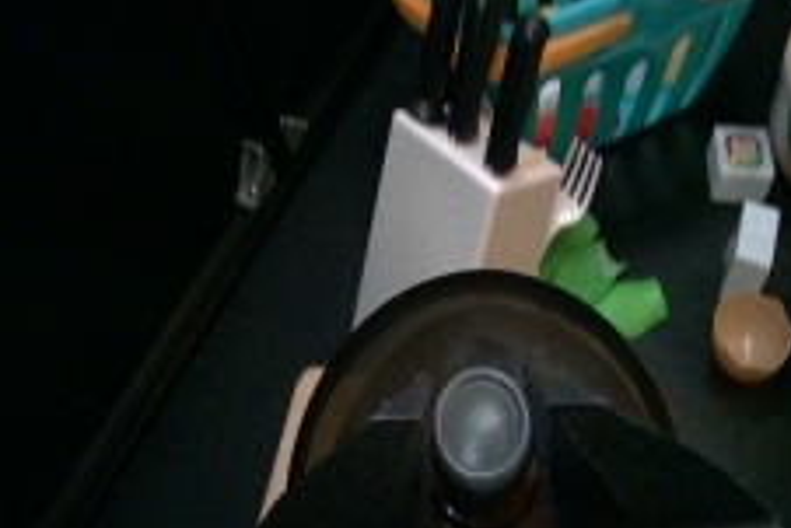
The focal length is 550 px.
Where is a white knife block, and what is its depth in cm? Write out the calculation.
Pixel: (439, 208)
Edge pixels: (377, 212), (543, 243)
Apparent span = √((543 − 377)² + (243 − 212)²) = 169 px
Actual span ≈ 9.2 cm
Distance = focal length × actual span / apparent span = 550 × 9.2 / 169 = 29.9 cm
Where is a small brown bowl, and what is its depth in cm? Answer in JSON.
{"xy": [754, 333], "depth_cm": 33.9}
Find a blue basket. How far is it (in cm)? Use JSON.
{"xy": [631, 26], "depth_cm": 32.5}
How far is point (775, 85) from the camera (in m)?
0.451
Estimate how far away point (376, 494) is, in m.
0.085
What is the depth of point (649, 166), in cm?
42.5
